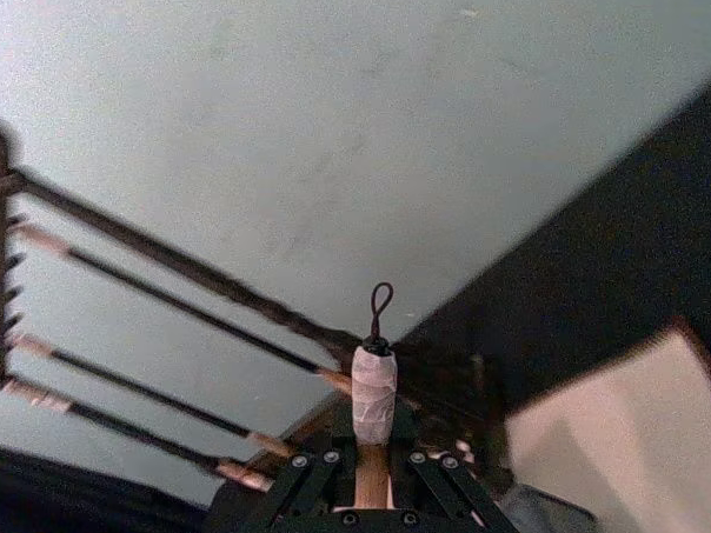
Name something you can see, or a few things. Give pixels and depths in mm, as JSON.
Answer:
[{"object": "cap", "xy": [373, 393], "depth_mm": 138}]

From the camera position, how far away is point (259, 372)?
0.618 metres

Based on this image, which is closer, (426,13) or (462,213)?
(426,13)

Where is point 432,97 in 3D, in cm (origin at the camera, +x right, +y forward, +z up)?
(5.5, 33.3, 12.2)

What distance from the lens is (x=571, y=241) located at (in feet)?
1.123

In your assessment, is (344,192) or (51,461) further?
(51,461)

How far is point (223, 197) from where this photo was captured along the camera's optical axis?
41.9cm

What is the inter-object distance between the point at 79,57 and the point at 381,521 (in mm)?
388

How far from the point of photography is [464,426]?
0.293 m

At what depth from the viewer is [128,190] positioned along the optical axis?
16.76 inches

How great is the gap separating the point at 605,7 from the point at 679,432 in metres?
0.245

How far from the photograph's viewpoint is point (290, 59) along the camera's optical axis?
32.6 centimetres

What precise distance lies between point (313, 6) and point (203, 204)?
204 millimetres

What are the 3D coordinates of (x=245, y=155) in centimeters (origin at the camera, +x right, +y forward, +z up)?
(-9.2, 38.7, 9.3)

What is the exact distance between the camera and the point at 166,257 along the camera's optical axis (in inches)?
9.65

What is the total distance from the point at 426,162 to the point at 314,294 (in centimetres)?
19.7

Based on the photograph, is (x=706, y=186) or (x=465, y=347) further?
(x=465, y=347)

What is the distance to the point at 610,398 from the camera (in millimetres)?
256
